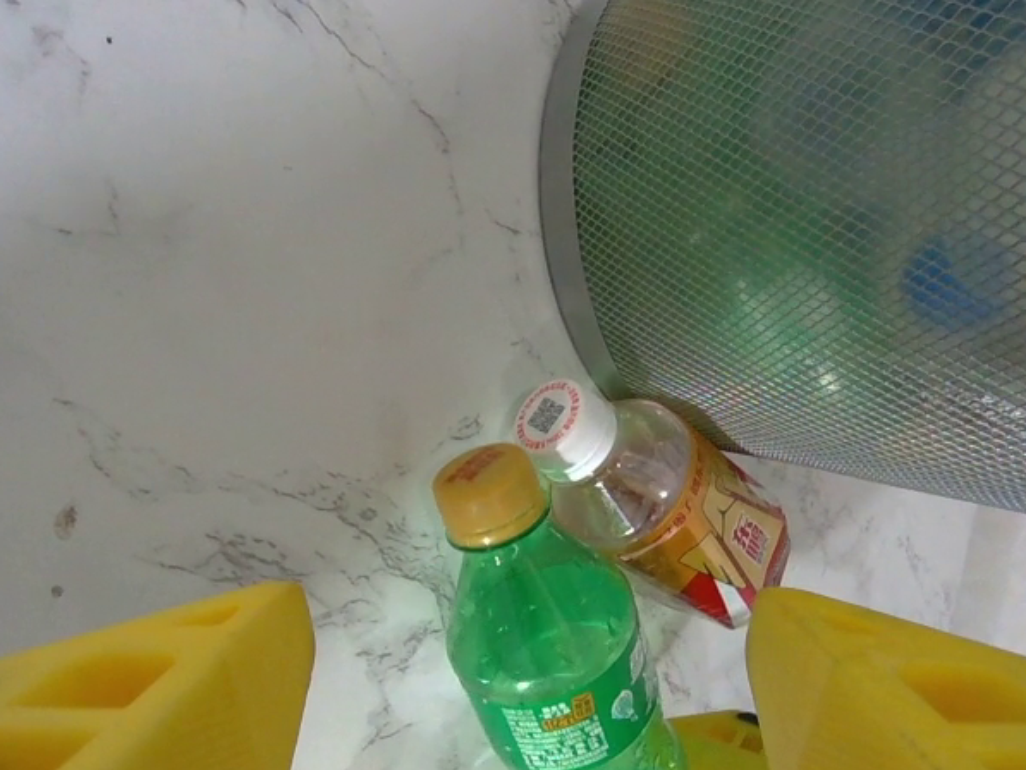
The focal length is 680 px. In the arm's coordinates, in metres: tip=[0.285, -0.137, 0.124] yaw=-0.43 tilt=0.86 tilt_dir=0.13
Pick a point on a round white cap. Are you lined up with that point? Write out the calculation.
Round white cap: at (566, 425)
Going straight down, the gripper lands at: (229, 488)
Error right in the image ≈ 0.086 m
Error up in the image ≈ 0.014 m
Image right, in the arm's axes = (cos(yaw), sin(yaw)) = (cos(-0.43), sin(-0.43)) = (0.909, -0.417)
Image up, in the arm's axes = (-sin(yaw), cos(yaw)) = (0.417, 0.909)
Move = error right * image right + error up * image up = 0.086 * (0.909, -0.417) + 0.014 * (0.417, 0.909) = (0.084, -0.023) m
New position = tip + move = (0.285, -0.137) + (0.084, -0.023) = (0.369, -0.160) m
Length of the move = sqrt(0.084^2 + (-0.023)^2) = 0.087 m
Lined up (within 0.02 m)? 0.087 >= 0.02, so no
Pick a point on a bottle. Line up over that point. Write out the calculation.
Bottle: at (550, 662)
Going straight down, the gripper lands at: (229, 488)
Error right in the image ≈ 0.065 m
Error up in the image ≈ -0.049 m
Image right, in the arm's axes = (cos(yaw), sin(yaw)) = (cos(-0.43), sin(-0.43)) = (0.909, -0.417)
Image up, in the arm's axes = (-sin(yaw), cos(yaw)) = (0.417, 0.909)
Move = error right * image right + error up * image up = 0.065 * (0.909, -0.417) + (-0.049) * (0.417, 0.909) = (0.039, -0.072) m
New position = tip + move = (0.285, -0.137) + (0.039, -0.072) = (0.324, -0.209) m
Length of the move = sqrt(0.039^2 + (-0.072)^2) = 0.082 m
Already lined up (within 0.02 m)? 0.082 >= 0.02, so no
